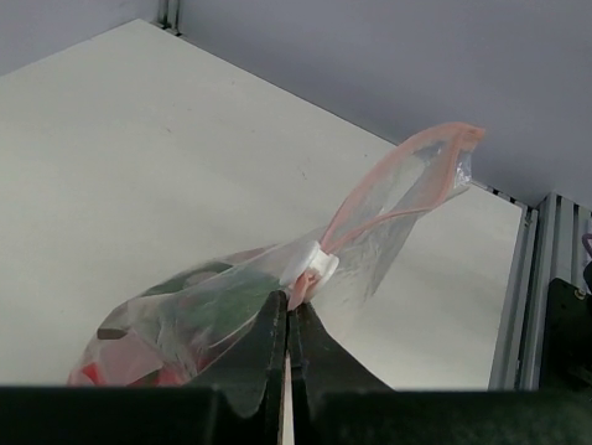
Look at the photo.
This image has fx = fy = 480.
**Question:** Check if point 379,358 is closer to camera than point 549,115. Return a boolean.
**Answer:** True

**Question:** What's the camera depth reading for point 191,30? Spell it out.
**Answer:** Ninety centimetres.

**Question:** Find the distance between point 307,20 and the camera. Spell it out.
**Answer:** Eighty centimetres.

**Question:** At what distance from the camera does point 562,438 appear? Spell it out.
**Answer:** Three centimetres.

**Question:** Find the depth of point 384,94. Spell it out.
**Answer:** Eighty-two centimetres.

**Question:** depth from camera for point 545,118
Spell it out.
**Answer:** Seventy-three centimetres.

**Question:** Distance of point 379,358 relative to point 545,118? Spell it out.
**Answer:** Forty-eight centimetres.

